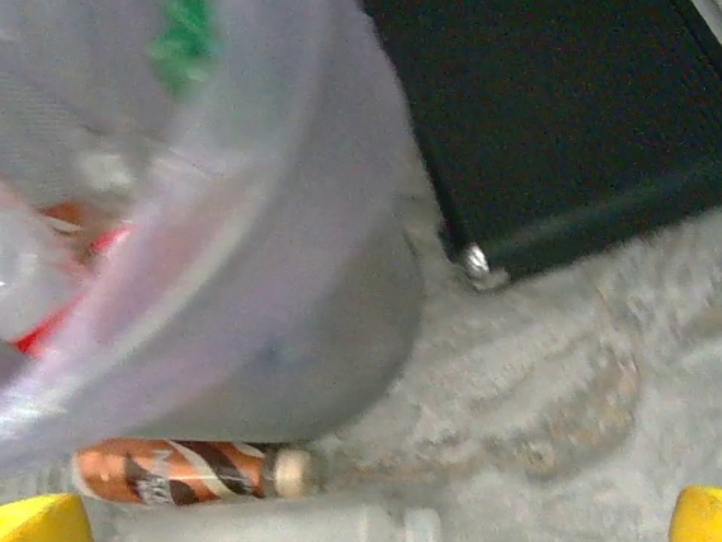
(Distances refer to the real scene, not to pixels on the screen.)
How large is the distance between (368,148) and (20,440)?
140 mm

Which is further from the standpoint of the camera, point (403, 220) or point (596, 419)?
point (403, 220)

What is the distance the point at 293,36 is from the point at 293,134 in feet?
0.097

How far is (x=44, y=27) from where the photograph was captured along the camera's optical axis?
0.323 metres

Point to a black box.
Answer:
(556, 86)

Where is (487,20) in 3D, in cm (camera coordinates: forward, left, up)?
(43.7, -9.3, 18.4)

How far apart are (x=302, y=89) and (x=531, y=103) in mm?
270

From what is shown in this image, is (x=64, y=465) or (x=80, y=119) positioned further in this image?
(x=64, y=465)

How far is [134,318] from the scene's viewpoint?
163 millimetres

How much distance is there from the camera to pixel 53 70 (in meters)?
0.337

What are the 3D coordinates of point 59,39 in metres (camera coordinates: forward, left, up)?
(0.330, 0.165, 0.127)

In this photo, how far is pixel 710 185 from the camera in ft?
1.187

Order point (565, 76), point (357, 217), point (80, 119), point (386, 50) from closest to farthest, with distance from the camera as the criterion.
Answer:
point (357, 217) < point (80, 119) < point (565, 76) < point (386, 50)

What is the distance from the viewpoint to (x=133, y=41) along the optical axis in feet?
1.136

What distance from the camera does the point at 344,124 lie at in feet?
0.628

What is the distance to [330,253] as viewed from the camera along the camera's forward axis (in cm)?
21.1

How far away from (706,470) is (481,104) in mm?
278

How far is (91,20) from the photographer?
33.0 centimetres
